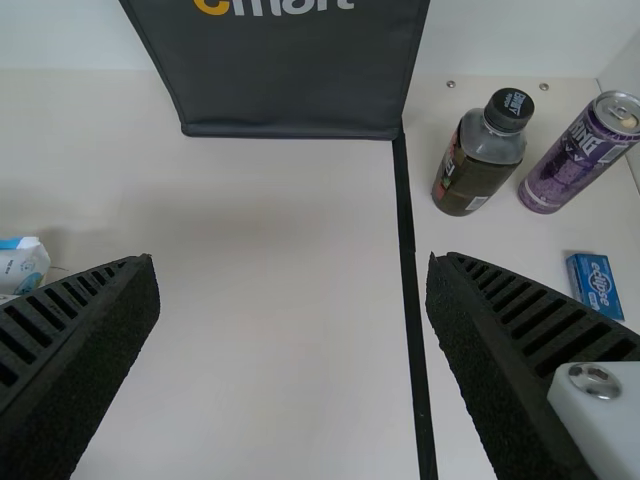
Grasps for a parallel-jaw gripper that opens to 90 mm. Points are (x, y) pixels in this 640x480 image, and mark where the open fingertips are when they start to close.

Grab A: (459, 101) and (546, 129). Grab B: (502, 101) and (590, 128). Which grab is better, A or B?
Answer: A

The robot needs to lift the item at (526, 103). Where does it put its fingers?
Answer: [[454, 116], [540, 151]]

